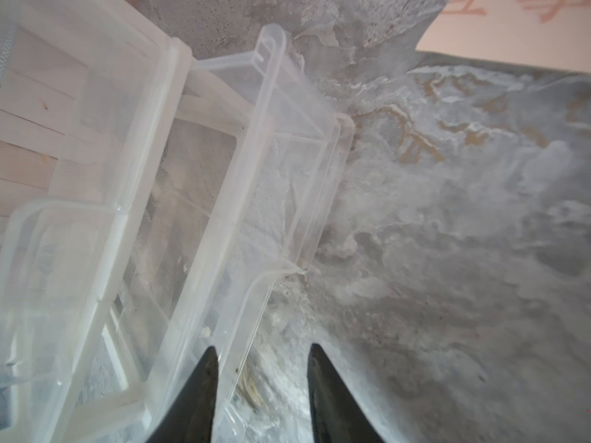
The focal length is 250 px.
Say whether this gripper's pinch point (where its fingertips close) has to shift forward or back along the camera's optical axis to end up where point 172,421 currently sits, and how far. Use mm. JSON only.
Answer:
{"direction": "back", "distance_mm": 36}

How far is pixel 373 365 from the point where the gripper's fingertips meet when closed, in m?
0.046

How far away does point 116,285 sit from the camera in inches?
4.43

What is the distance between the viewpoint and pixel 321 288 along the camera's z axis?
127 mm

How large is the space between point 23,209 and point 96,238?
0.028 metres

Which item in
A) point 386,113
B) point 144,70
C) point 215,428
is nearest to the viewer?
point 144,70

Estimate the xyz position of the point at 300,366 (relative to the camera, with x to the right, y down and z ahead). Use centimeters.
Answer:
(0.2, 6.8, 12.6)

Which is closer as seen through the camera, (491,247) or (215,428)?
(491,247)

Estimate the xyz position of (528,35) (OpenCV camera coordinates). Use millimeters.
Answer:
(80, -60, 97)

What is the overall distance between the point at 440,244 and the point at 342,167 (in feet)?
0.179

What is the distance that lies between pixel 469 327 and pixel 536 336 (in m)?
0.016

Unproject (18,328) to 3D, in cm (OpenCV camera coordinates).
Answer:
(-11.9, 4.3, 9.3)

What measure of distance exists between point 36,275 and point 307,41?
18.6cm

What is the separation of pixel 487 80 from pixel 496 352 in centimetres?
9.1

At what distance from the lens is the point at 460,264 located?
0.099m

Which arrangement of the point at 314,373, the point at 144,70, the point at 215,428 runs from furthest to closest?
the point at 215,428, the point at 144,70, the point at 314,373

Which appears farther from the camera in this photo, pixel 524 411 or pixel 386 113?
pixel 386 113

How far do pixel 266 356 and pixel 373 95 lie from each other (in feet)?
0.462

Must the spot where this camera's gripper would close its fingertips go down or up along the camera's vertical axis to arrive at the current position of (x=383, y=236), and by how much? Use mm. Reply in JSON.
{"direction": "up", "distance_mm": 44}

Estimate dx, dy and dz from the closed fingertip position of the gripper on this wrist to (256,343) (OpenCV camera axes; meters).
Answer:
(-0.012, 0.017, 0.048)

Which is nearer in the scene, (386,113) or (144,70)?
(144,70)

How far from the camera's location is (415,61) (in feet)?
0.392

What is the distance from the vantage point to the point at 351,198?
4.97 inches

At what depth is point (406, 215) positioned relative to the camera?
0.112 meters

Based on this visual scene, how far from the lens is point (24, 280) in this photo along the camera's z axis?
3.52 inches

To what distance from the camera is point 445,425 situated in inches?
3.69

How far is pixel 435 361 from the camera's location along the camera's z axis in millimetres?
98
